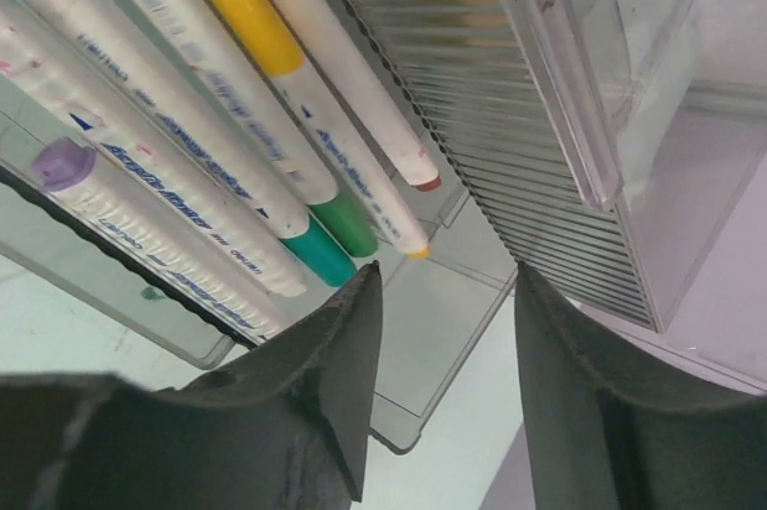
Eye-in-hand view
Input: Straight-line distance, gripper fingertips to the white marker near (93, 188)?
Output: About 88 mm.
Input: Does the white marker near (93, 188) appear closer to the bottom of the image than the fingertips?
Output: No.
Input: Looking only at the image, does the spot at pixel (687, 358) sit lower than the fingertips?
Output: Yes.
